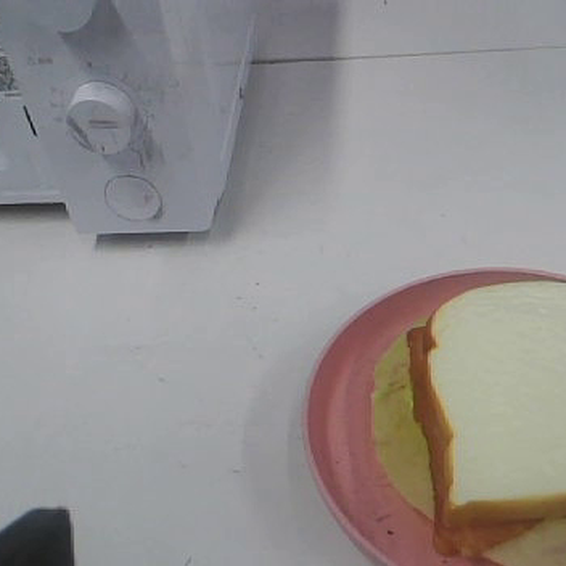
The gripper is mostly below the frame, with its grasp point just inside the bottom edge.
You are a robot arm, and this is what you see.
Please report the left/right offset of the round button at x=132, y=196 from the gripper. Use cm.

11.2 cm left

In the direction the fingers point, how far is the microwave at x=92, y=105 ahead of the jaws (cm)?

36.6 cm

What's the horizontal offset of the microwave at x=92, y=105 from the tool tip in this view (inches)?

4.7 in left

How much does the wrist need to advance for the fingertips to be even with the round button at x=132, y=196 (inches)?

16.3 in

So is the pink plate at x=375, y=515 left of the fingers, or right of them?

right

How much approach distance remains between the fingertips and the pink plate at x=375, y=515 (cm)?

24.1 cm

